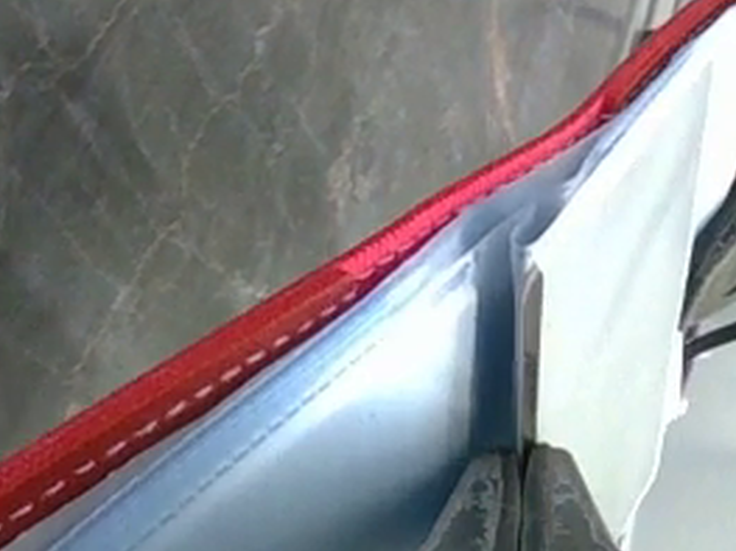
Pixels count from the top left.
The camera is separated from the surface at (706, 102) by 0.163 metres.
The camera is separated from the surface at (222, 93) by 0.242 metres.
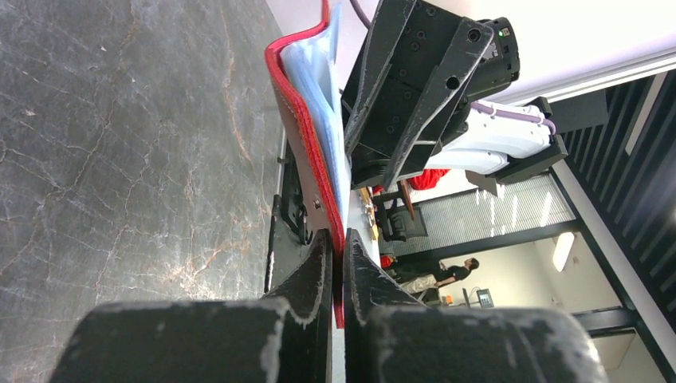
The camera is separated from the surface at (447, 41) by 0.226 metres.
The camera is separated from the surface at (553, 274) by 4.077 metres.
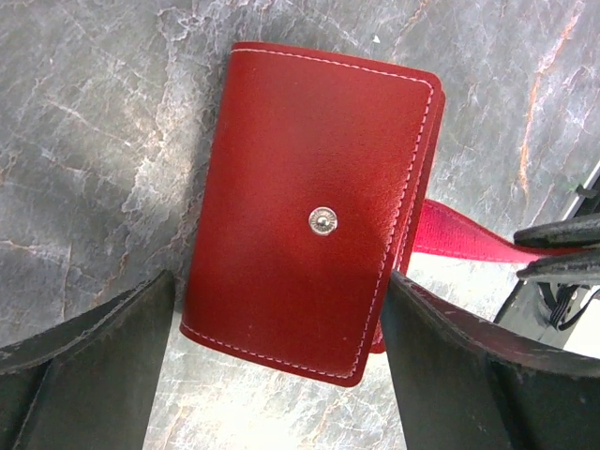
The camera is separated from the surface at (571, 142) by 0.311 metres.
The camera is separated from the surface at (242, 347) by 0.135 metres.
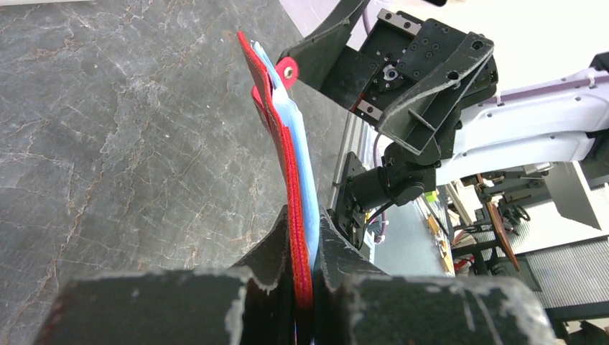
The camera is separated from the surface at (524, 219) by 4.351 metres.
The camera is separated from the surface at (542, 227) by 4.137 metres.
